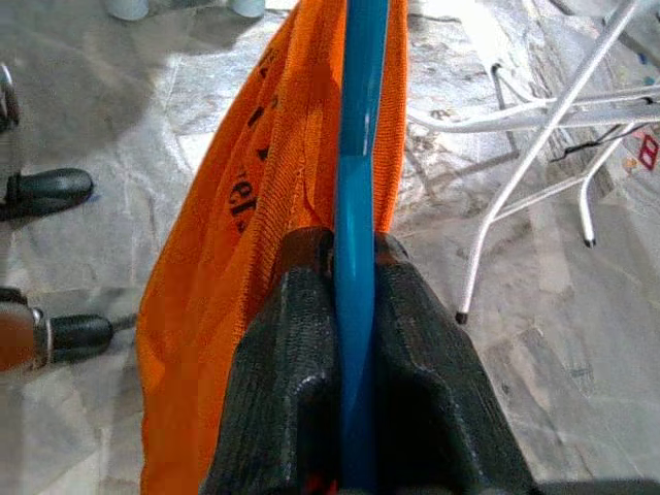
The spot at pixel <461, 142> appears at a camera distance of 1106 millimetres.
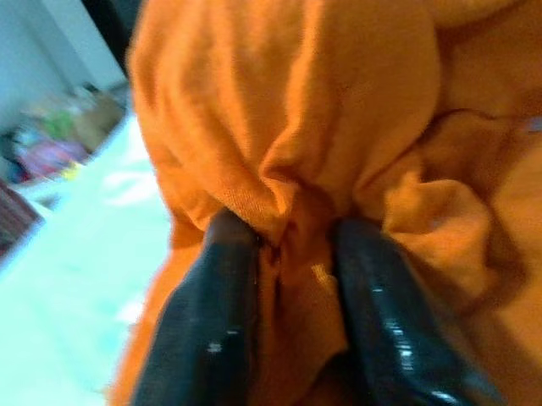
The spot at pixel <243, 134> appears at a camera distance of 84 millimetres.
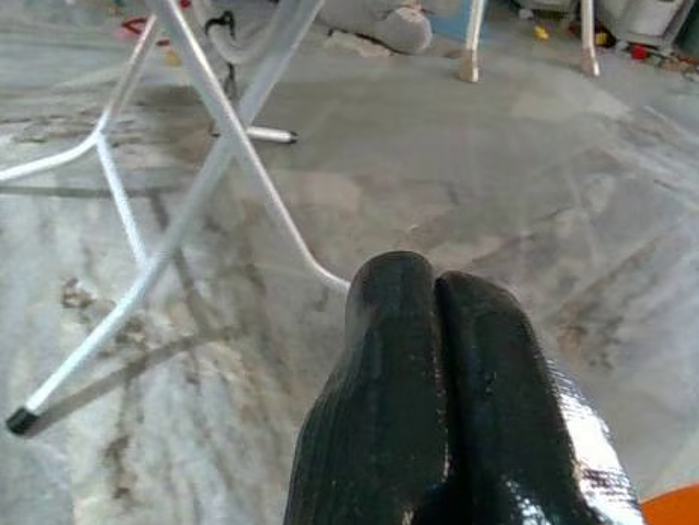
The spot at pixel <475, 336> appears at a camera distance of 72 millimetres.
